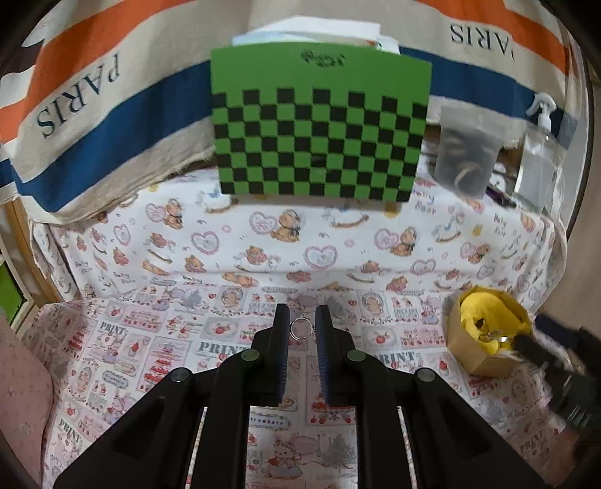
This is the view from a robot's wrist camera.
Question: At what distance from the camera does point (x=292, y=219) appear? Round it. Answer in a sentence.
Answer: The depth is 23 cm.

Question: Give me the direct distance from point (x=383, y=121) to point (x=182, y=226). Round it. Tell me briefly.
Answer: Roughly 23 cm in a straight line.

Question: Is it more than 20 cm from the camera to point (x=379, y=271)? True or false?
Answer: True

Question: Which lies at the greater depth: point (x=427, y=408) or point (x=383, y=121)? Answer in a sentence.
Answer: The more distant is point (x=383, y=121).

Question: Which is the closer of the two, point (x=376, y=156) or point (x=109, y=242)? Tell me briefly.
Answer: Should be point (x=376, y=156).

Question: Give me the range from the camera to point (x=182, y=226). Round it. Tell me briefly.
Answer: Somewhere near 24 cm.

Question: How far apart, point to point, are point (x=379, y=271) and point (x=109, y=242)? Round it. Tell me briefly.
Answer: Roughly 38 cm in a straight line.

